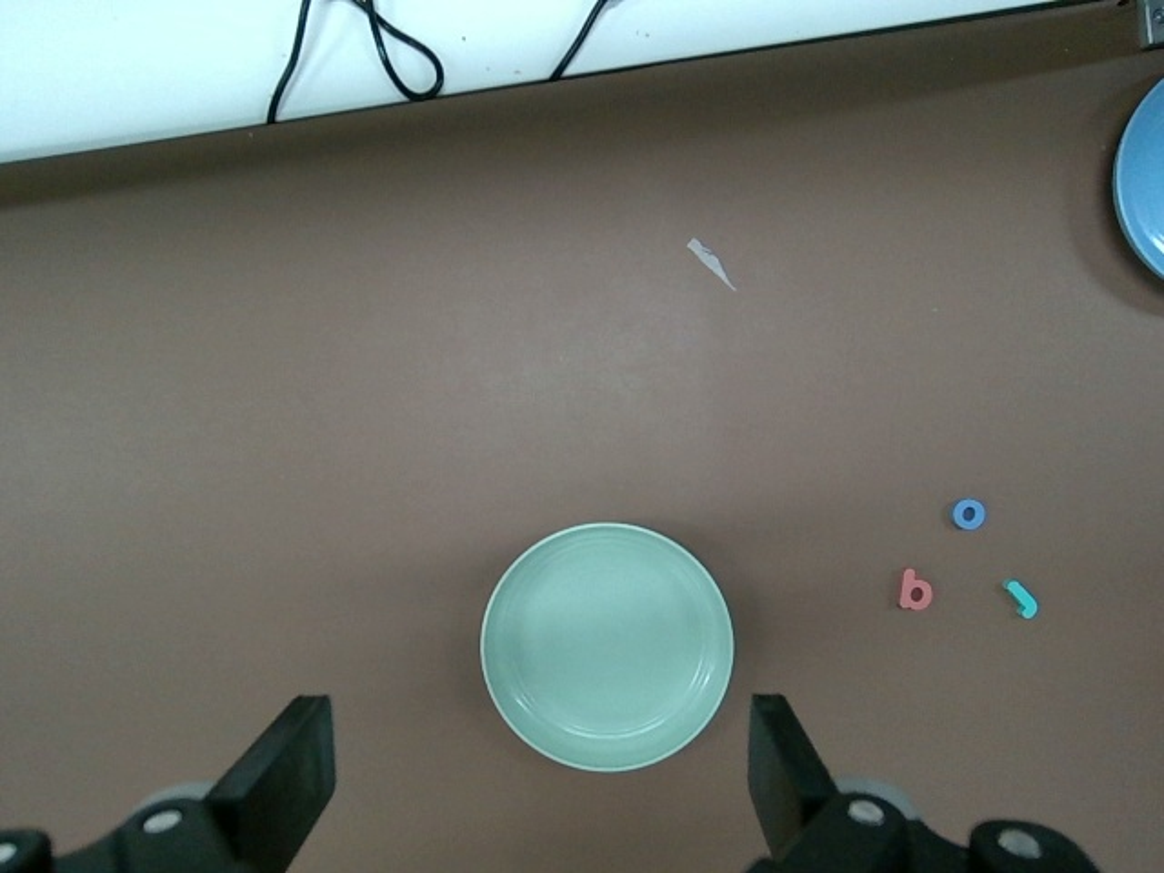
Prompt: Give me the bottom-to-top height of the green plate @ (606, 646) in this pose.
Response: 0.020m

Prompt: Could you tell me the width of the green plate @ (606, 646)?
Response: 0.197m

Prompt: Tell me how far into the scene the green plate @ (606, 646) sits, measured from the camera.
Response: 0.571m

